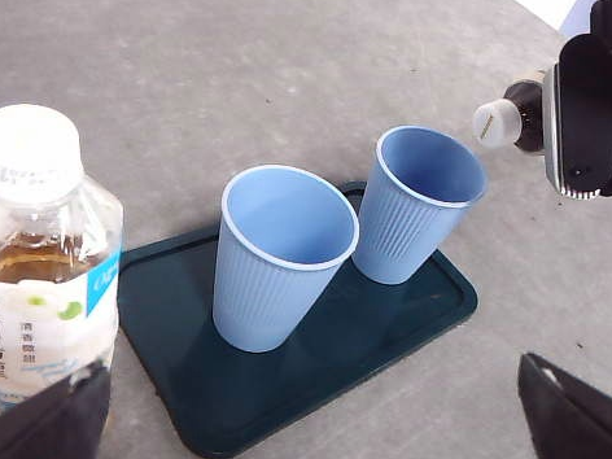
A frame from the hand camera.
How far away along the pointing direction is the bottle at (30,231) from the gripper fingertips? (in inches)

3.3

Aligning with the white cap at (25,141). Lateral correction? Vertical correction? (in inches) Use signs: + is right and up.

-3.6, 1.3

Determine the lateral and vertical displacement of the end effector required to align it with the bottle at (30,231) in the gripper frame. (in inches) Use signs: + is right and up.

-3.9, 0.0

Along the direction of approach, how far does the white cap at (25,141) lie ahead of the tips? (in inches)

3.1

